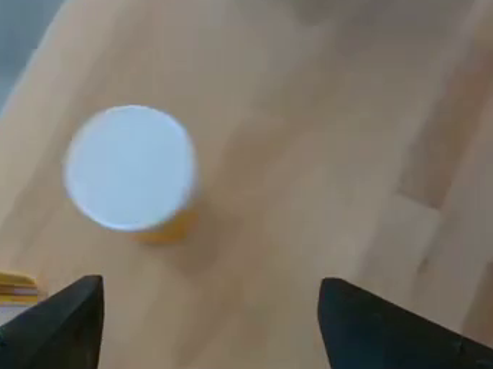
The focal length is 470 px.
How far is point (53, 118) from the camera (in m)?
0.249
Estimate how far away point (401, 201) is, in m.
0.355
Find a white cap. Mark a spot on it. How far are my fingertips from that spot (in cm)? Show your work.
Where the fingertips would meet: at (221, 300), depth ≈ 11.0 cm
White cap: at (128, 174), depth ≈ 16.0 cm
Forward = object depth - fingertip depth = 16.0 - 11.0 = 5.0 cm
Right of the fingertips ≈ -2.7 cm
Down from the fingertips ≈ -3.4 cm
Total distance = sqrt(forward^2 + right^2 + down^2) = sqrt(5.0^2 + (-2.7)^2 + (-3.4)^2) = 6.6 cm
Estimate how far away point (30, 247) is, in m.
0.234
